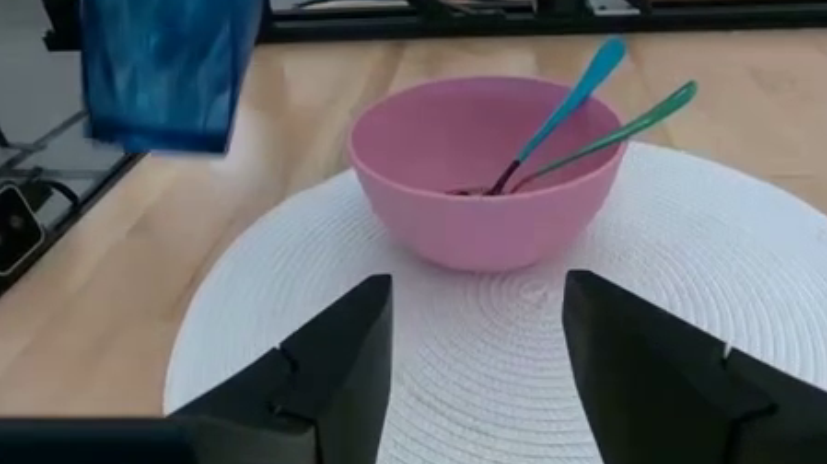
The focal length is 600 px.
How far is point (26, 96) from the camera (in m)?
2.928
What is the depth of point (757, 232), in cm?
34.2
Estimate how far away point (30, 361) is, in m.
0.300
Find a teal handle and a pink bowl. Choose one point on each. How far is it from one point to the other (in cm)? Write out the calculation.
Teal handle: pixel (610, 54), depth ~ 35.0 cm
Pink bowl: pixel (442, 135), depth ~ 38.2 cm
Gap across the image ~ 10.7 cm
Depth gap = 38.2 - 35.0 = 3.2 cm
Straight-line distance = sqrt(gap across the image**2 + depth gap**2) = sqrt(10.7**2 + 3.2**2) = 11.2 cm
